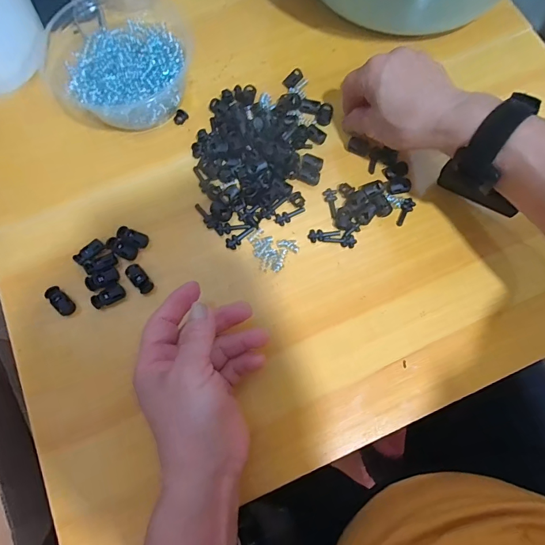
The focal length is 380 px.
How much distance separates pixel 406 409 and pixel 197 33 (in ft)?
1.416

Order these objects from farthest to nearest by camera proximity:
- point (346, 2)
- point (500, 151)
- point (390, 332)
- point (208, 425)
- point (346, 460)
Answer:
1. point (346, 460)
2. point (346, 2)
3. point (390, 332)
4. point (500, 151)
5. point (208, 425)

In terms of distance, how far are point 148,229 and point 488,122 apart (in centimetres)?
28.4

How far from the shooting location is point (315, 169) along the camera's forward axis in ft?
1.182

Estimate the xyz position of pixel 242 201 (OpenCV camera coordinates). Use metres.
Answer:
(-0.028, -0.066, 0.352)

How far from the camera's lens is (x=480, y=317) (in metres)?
0.327

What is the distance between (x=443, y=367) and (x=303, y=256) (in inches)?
5.91

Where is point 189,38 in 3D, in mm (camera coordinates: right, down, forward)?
(-91, -254, 412)

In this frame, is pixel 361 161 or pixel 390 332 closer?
pixel 390 332

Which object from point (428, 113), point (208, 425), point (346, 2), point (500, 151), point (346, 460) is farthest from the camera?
point (346, 460)

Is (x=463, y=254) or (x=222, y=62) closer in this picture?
(x=463, y=254)

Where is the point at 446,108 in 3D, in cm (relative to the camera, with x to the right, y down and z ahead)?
(12.7, -12.0, 27.7)

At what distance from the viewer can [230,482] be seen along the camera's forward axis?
0.221 meters

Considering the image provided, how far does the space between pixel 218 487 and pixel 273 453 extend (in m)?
0.080

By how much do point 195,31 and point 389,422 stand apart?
43.8 cm

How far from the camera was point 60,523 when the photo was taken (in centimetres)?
28.4

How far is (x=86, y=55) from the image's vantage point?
36.6cm

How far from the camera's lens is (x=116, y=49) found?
37.1 centimetres

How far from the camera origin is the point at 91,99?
353mm

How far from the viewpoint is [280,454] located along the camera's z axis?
28.8cm

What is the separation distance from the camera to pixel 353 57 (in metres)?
0.407

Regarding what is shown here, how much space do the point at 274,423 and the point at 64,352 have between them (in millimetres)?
186

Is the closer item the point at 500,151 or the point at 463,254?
the point at 500,151
